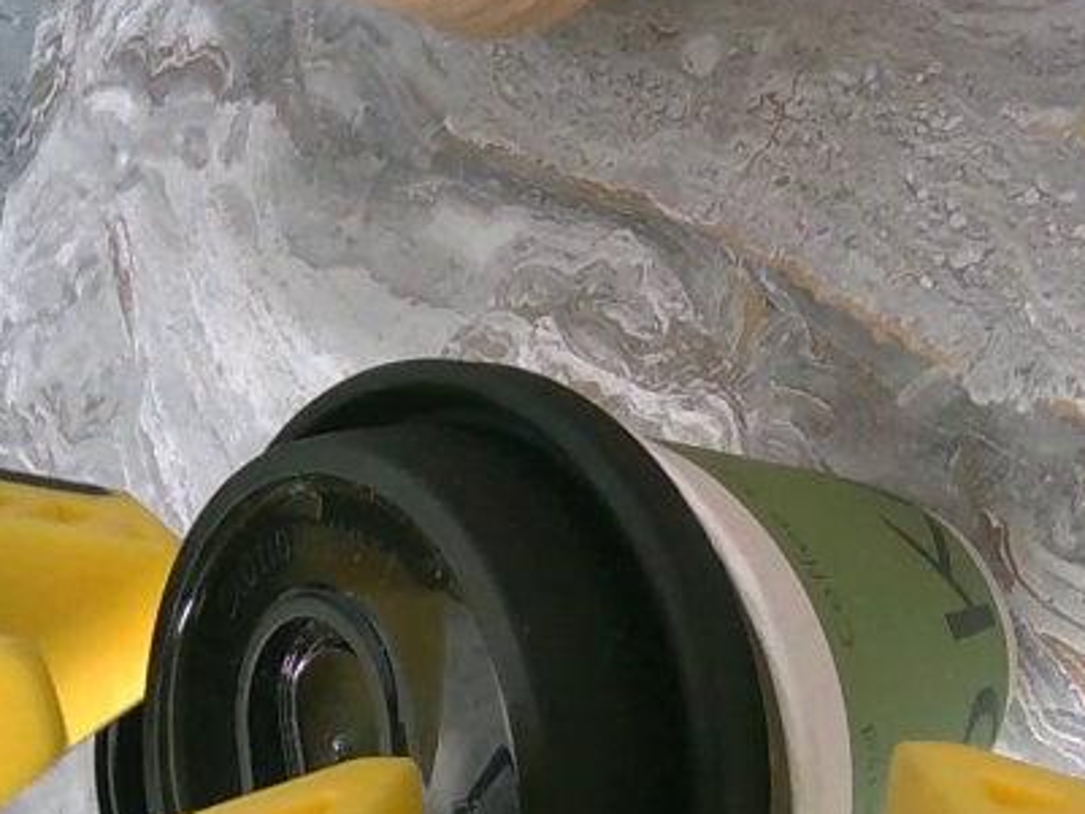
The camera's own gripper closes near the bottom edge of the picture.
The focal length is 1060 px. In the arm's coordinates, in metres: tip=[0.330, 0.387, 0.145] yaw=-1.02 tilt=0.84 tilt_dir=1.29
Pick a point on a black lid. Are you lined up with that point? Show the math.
Black lid: pixel (455, 574)
Going straight down, the gripper lands at: (708, 781)
Error right in the picture ≈ -0.021 m
Error up in the picture ≈ 0.020 m
Picture right, in the arm's axes = (cos(yaw), sin(yaw)) = (cos(-1.02), sin(-1.02)) = (0.523, -0.852)
Picture up, in the arm's axes = (-sin(yaw), cos(yaw)) = (0.852, 0.523)
Move = error right × picture right + error up × picture up = -0.021 × (0.523, -0.852) + 0.020 × (0.852, 0.523) = (0.006, 0.028) m
New position = tip + move = (0.330, 0.387) + (0.006, 0.028) = (0.336, 0.415) m
Length of the move = √(0.006² + 0.028²) = 0.029 m
Lined up (within 0.02 m)? 0.029 ≥ 0.02, so no
